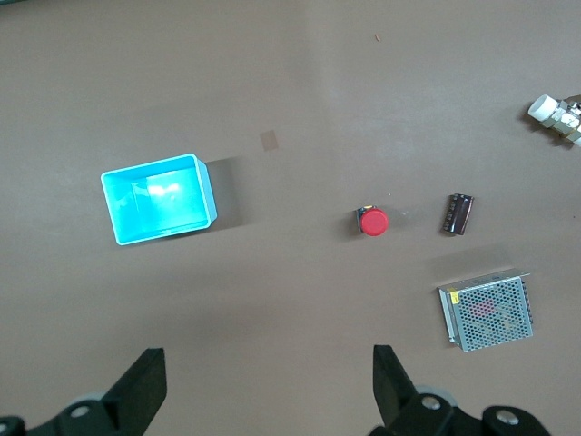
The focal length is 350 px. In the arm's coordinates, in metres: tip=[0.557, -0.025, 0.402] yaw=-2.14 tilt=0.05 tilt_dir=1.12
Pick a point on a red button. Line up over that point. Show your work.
Red button: at (374, 222)
Going straight down, the gripper lands at: (300, 236)
Offset right in the picture: about 0.107 m
Offset up in the picture: about 0.029 m
Picture right, in the arm's axes = (cos(yaw), sin(yaw)) = (cos(-2.14), sin(-2.14)) = (-0.539, -0.842)
Picture up, in the arm's axes = (-sin(yaw), cos(yaw)) = (0.842, -0.539)
Move = offset right * picture right + offset up * picture up = 0.107 * (-0.539, -0.842) + 0.029 * (0.842, -0.539) = (-0.033, -0.106) m
Target = tip + move = (0.557, -0.025) + (-0.033, -0.106) = (0.524, -0.131) m
Distance to move = sqrt((-0.033)^2 + (-0.106)^2) = 0.111 m
Lined up already (within 0.02 m)? 0.111 >= 0.02, so no
